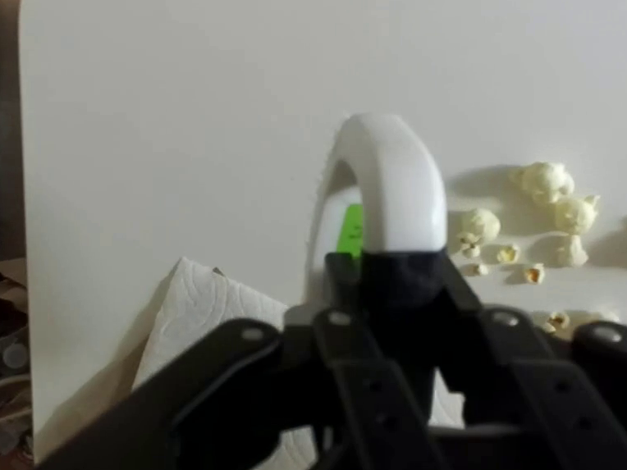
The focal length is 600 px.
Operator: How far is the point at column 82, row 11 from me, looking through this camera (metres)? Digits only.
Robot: 0.294
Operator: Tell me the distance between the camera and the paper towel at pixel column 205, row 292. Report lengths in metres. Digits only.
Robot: 0.305
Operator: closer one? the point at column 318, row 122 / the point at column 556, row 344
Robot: point at column 556, row 344
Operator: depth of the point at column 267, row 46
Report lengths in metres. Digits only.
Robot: 0.280
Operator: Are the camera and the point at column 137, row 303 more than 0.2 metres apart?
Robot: Yes
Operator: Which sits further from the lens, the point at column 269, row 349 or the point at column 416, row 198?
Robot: point at column 416, row 198
